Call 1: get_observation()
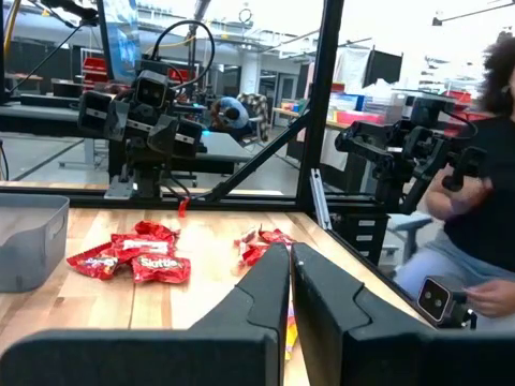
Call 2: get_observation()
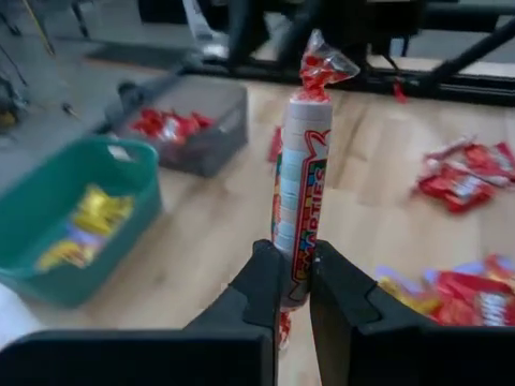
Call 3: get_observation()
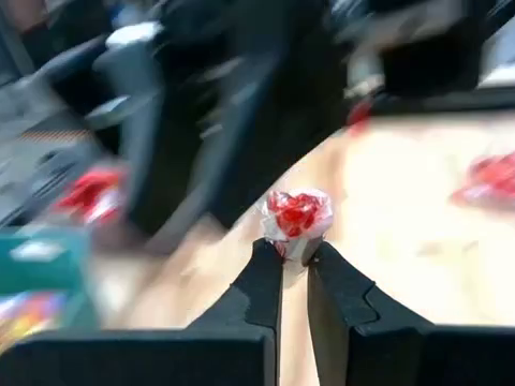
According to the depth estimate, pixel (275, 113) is 109 mm from the camera.
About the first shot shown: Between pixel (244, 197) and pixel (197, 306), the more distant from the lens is pixel (244, 197).
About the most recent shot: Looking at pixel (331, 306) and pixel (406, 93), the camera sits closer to pixel (331, 306).
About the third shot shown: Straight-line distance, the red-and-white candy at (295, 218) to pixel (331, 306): 30 mm.
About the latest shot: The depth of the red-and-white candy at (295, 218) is 92 mm.
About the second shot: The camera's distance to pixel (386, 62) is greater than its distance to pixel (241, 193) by 215 mm.
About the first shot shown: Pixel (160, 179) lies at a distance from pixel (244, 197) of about 196 mm.
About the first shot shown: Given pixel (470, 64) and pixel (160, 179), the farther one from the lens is pixel (470, 64).
